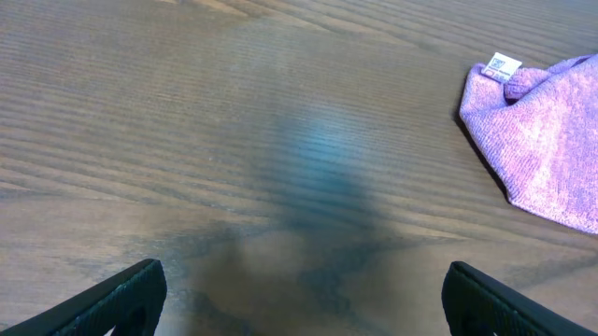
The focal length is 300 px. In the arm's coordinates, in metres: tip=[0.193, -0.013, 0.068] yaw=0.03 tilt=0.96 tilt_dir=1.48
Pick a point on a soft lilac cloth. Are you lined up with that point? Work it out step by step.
Soft lilac cloth: pixel (528, 116)
Spot straight below the gripper: (273, 300)
Error right in the image: about 0.189 m
Error up in the image: about 0.133 m
Image right, in the arm's axes = (cos(yaw), sin(yaw)) = (cos(0.03), sin(0.03)) = (1.000, 0.030)
Image up, in the arm's axes = (-sin(yaw), cos(yaw)) = (-0.030, 1.000)
Move = error right * image right + error up * image up = 0.189 * (1.000, 0.030) + 0.133 * (-0.030, 1.000) = (0.185, 0.139) m
Goal = tip + move = (0.193, -0.013) + (0.185, 0.139) = (0.378, 0.126) m
Length of the move = sqrt(0.185^2 + 0.139^2) = 0.231 m
Lined up (within 0.02 m)? 0.231 >= 0.02, so no
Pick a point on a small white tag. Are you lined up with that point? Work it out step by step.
Small white tag: pixel (499, 70)
Spot straight below the gripper: (273, 300)
Error right in the image: about 0.191 m
Error up in the image: about 0.192 m
Image right, in the arm's axes = (cos(yaw), sin(yaw)) = (cos(0.03), sin(0.03)) = (1.000, 0.030)
Image up, in the arm's axes = (-sin(yaw), cos(yaw)) = (-0.030, 1.000)
Move = error right * image right + error up * image up = 0.191 * (1.000, 0.030) + 0.192 * (-0.030, 1.000) = (0.185, 0.198) m
Goal = tip + move = (0.193, -0.013) + (0.185, 0.198) = (0.378, 0.185) m
Length of the move = sqrt(0.185^2 + 0.198^2) = 0.271 m
Lined up (within 0.02 m)? 0.271 >= 0.02, so no
